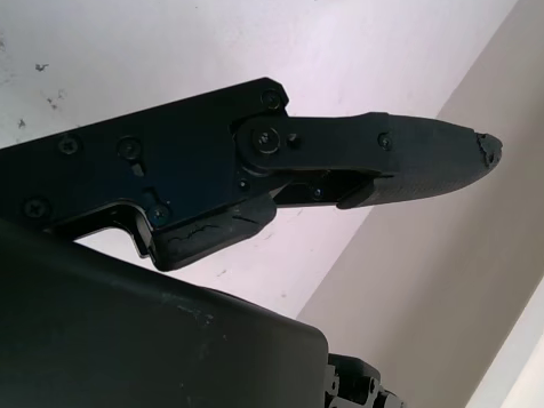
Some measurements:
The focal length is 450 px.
Who is nearer to the camera, point x=472, y=286 or point x=183, y=134?
point x=183, y=134
Identify whichever of point x=349, y=66 and point x=256, y=102 lies farther from the camera.
point x=349, y=66
Tell me the distance from the camera to point x=164, y=138. [inches] Roughly is fine. Leave out the unit.
3
